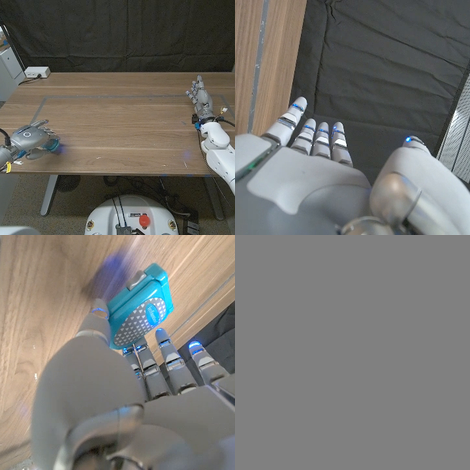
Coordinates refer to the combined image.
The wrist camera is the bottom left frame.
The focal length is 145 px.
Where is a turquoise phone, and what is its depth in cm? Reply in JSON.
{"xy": [139, 303], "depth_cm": 11.9}
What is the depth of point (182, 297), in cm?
32.5
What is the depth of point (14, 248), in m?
0.111
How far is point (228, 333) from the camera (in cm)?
70.4
